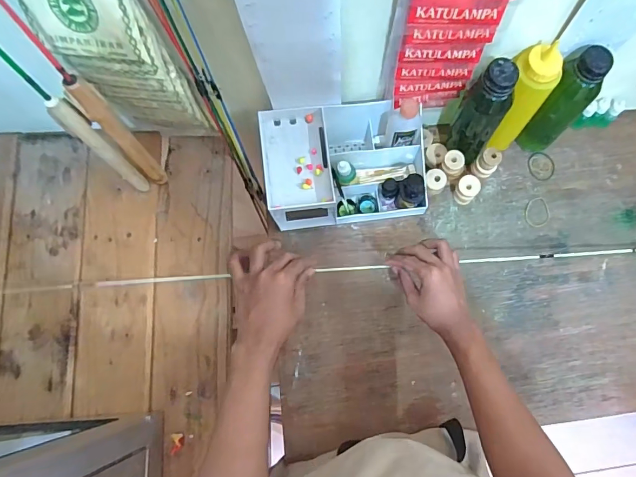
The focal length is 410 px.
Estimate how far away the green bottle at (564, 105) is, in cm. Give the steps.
Edges: (601, 44), (535, 152)
True size: about 18.4 cm
Size in pixels = sqrt((601 - 535)^2 + (152 - 44)^2) = 127 px
Depth = focal length * true size / size in pixels = 410 * 18.4 / 127 = 59.4 cm
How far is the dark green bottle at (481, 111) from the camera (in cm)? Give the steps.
Edges: (511, 59), (450, 150)
True size: about 15.7 cm
Size in pixels = sqrt((511 - 450)^2 + (150 - 59)^2) = 110 px
Depth = focal length * true size / size in pixels = 410 * 15.7 / 110 = 58.5 cm
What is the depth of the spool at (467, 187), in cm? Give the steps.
Edges: (467, 174), (467, 204)
True size: about 4.8 cm
Size in pixels = 204 - 174 = 30 px
Depth = focal length * true size / size in pixels = 410 * 4.8 / 30 = 65.6 cm
